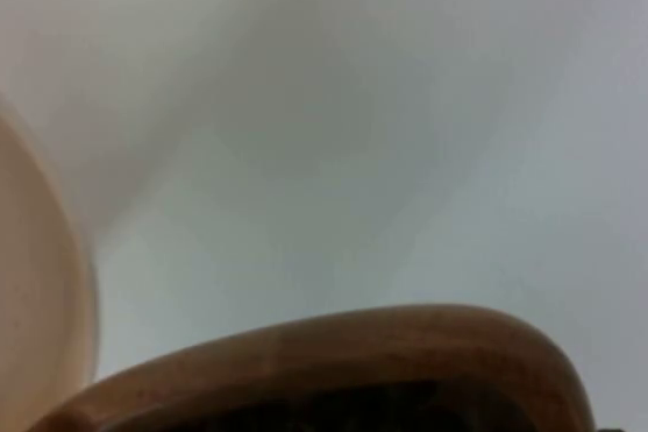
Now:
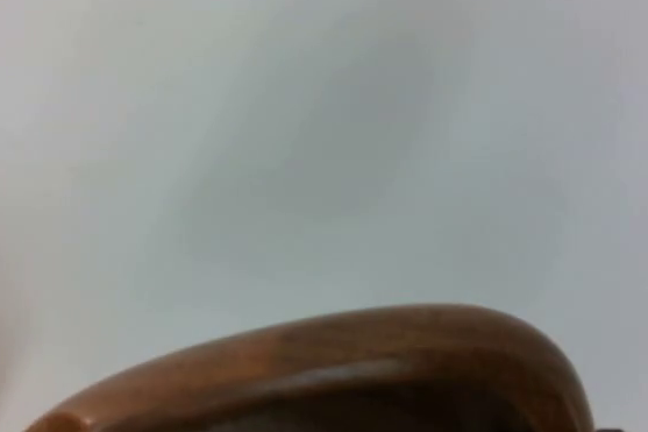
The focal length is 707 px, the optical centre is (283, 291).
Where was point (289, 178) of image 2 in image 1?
[468, 38]
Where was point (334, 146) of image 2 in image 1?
[521, 15]
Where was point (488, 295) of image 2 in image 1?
[628, 208]
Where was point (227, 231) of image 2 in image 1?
[393, 78]
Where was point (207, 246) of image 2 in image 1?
[369, 90]
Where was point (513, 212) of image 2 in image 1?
out of view
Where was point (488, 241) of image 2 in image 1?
[641, 155]
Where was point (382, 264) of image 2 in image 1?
[537, 153]
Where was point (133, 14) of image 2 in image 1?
out of view
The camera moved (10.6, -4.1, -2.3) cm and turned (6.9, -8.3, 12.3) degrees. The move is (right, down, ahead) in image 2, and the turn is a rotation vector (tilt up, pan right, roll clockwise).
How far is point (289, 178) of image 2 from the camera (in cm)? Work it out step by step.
Same point in image 1: (468, 38)
Lens distortion: small
With the camera's turn undone = (468, 38) rotated by (-6.9, 8.3, -12.3) degrees = (521, 77)
Disparity in x = 521 - 289 = 232 px
Pixels from centre = 521 - 283 = 238 px
Depth = (focal length * move right - pixels from centre * move ahead) / disparity = (707 * 10.6 - 238 * (-2.3)) / 232 = (7494.2 - (-547.4)) / 232 = 8041.6 / 232 = 34.7 cm
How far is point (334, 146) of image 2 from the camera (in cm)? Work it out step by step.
Same point in image 1: (521, 15)
Lens distortion: small
With the camera's turn undone = (521, 15) rotated by (-6.9, 8.3, -12.3) degrees = (570, 42)
Disparity in x = 570 - 334 = 236 px
Pixels from centre = 570 - 283 = 287 px
Depth = (focal length * move right - pixels from centre * move ahead) / disparity = (707 * 10.6 - 287 * (-2.3)) / 236 = (7494.2 - (-660.1)) / 236 = 8154.3 / 236 = 34.6 cm
